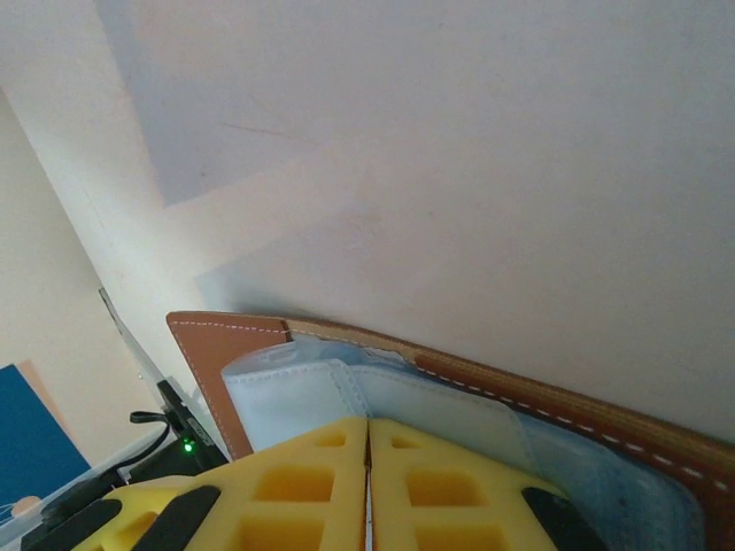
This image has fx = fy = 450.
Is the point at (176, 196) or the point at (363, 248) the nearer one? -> point at (363, 248)
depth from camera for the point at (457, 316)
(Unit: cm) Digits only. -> 7.0
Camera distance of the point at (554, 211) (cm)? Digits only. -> 5.0
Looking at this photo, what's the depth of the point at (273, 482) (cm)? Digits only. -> 7.0
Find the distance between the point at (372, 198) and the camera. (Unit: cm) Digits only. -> 7.3
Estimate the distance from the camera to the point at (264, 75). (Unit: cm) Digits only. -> 8.1
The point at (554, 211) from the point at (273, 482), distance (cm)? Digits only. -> 5.6
